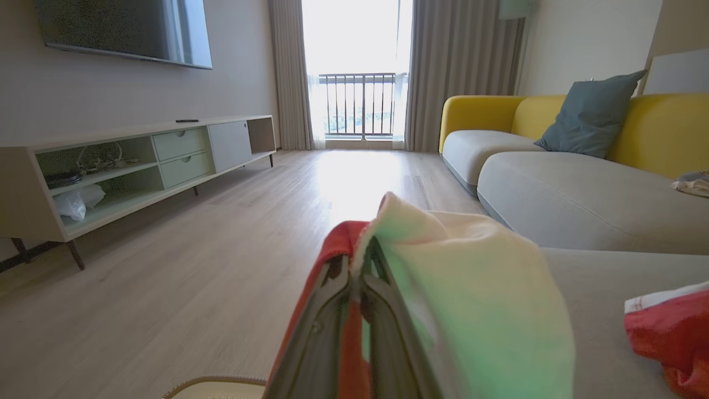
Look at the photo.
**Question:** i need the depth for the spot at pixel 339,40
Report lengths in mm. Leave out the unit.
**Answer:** 3402

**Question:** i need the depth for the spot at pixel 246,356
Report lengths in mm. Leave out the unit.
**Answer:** 706

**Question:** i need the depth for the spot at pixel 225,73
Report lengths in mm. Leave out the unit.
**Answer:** 2456

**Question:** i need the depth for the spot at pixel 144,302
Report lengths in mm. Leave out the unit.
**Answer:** 915

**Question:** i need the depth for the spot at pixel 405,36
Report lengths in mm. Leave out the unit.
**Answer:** 3239

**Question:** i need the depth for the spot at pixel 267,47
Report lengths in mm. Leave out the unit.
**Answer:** 3212

